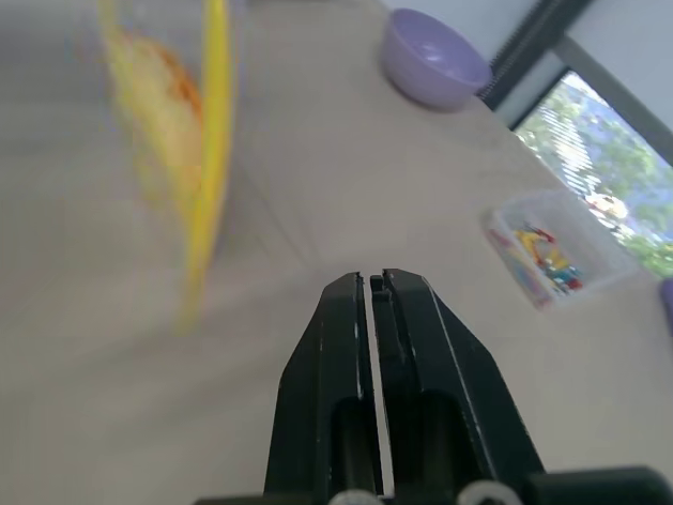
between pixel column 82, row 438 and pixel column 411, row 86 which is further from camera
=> Pixel column 411, row 86.
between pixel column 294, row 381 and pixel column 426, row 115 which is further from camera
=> Pixel column 426, row 115.
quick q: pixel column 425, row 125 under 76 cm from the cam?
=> Yes.
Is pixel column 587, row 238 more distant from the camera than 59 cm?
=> No.
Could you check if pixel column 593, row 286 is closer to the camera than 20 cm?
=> No.
